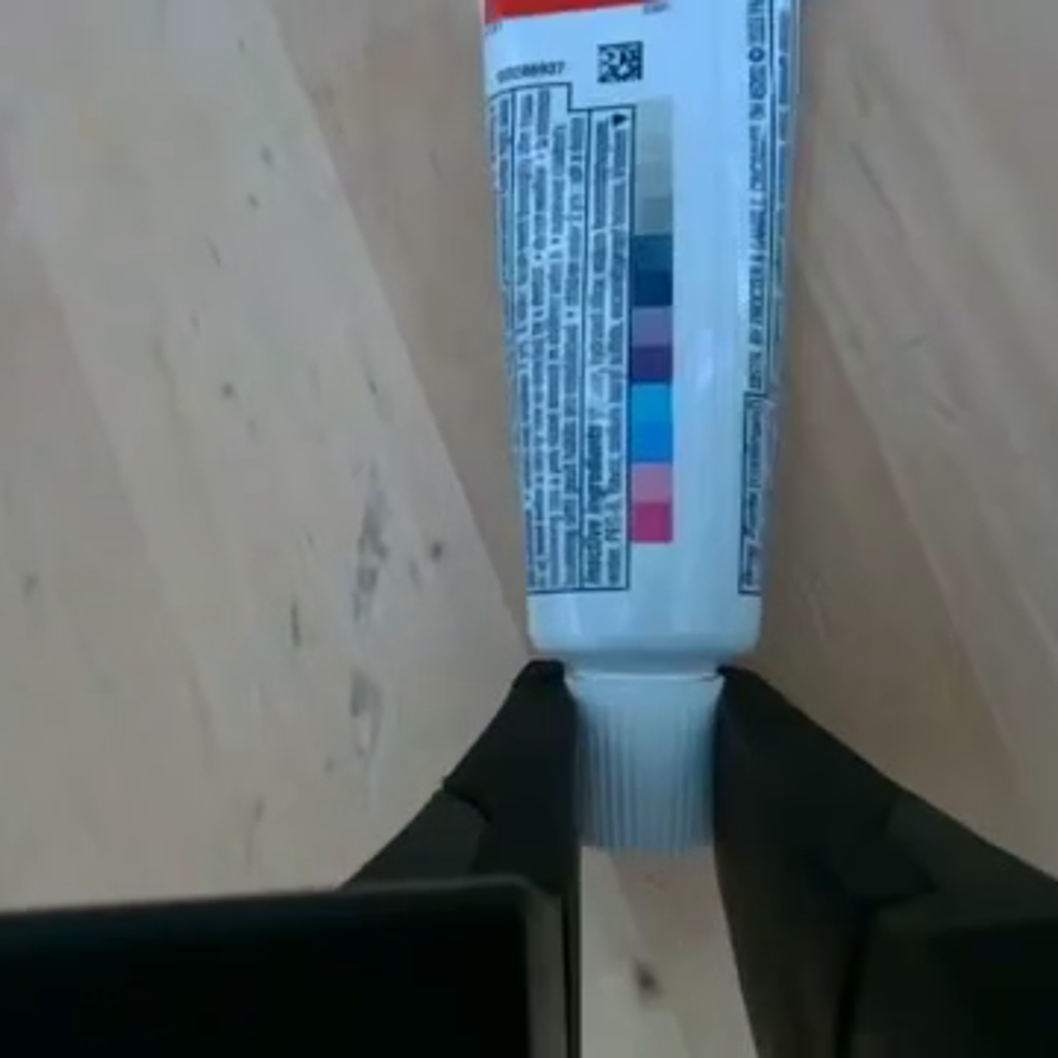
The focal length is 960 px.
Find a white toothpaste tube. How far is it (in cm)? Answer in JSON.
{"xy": [639, 89], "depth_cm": 9.5}
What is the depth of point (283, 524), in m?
0.127
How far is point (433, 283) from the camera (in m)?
0.120
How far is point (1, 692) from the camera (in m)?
0.141
